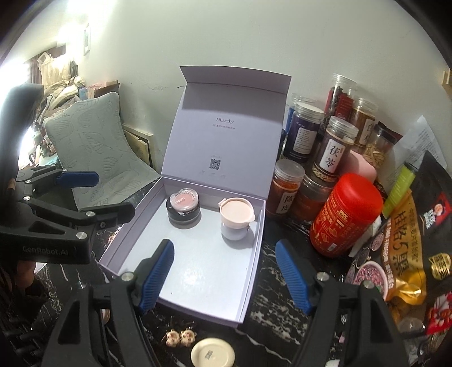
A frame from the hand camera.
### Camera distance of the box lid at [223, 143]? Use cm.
32.1 centimeters.

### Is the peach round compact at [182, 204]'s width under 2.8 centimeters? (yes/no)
No.

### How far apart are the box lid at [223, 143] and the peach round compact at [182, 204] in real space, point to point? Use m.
0.139 meters.

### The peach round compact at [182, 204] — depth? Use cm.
31.5 centimeters.

